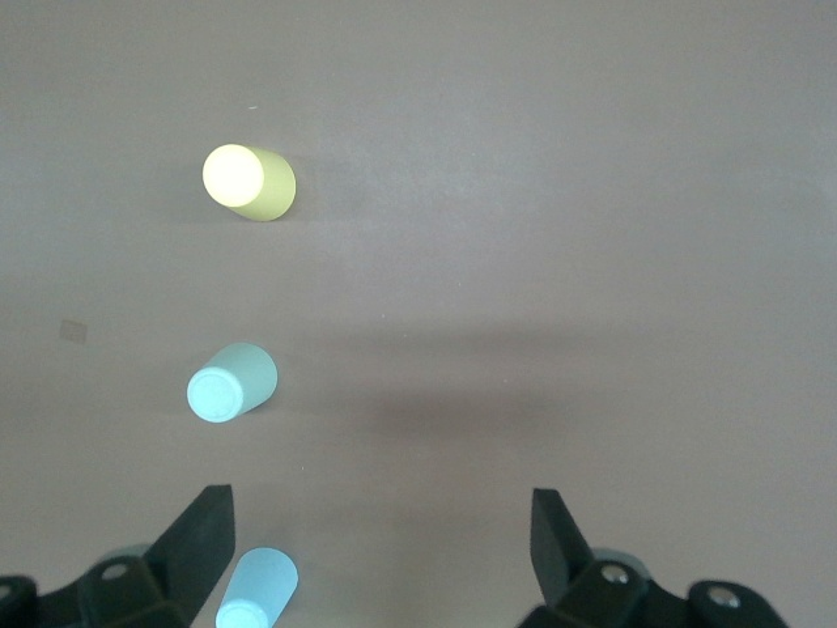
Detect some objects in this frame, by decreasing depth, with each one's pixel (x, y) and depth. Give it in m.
- light blue cylinder: [263, 580], 0.558 m
- light blue cylinder: [239, 377], 0.498 m
- pale yellow cylinder: [255, 183], 0.462 m

